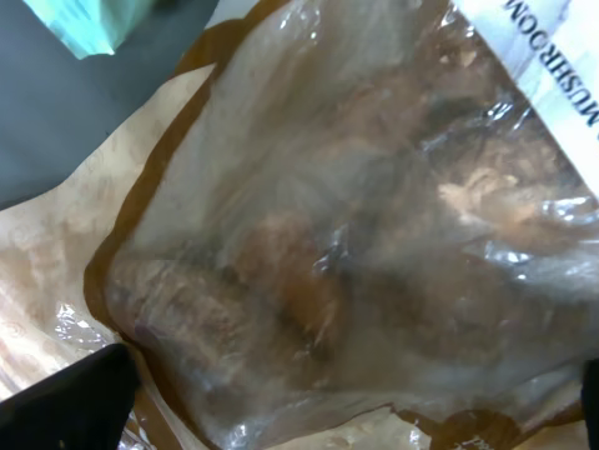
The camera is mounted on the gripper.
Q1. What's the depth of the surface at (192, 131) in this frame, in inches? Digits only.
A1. 3.7

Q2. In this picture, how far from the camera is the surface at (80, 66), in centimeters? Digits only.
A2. 10.2

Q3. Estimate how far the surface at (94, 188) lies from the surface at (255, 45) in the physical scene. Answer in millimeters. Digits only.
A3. 55

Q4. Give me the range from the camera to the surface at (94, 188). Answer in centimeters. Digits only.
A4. 10.6

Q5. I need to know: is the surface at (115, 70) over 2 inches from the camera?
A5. yep

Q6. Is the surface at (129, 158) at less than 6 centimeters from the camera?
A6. nope

